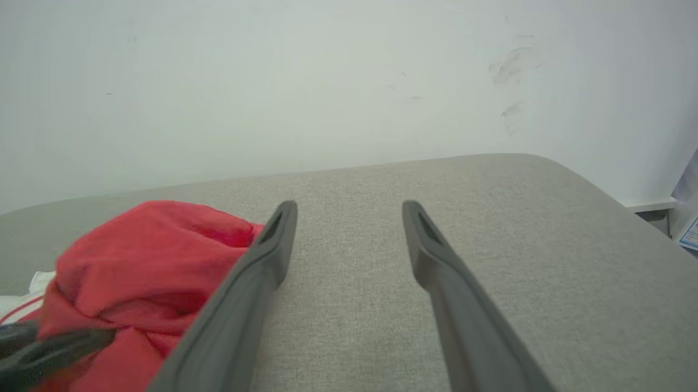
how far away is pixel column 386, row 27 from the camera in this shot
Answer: Looks like 49 centimetres.
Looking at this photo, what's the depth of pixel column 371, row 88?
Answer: It's roughly 55 centimetres from the lens.
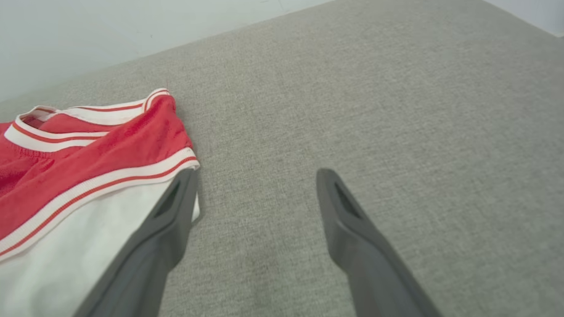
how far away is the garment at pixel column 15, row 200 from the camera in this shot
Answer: Looks like 16 centimetres.
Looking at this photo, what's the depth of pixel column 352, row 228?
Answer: It's roughly 8 centimetres from the lens.
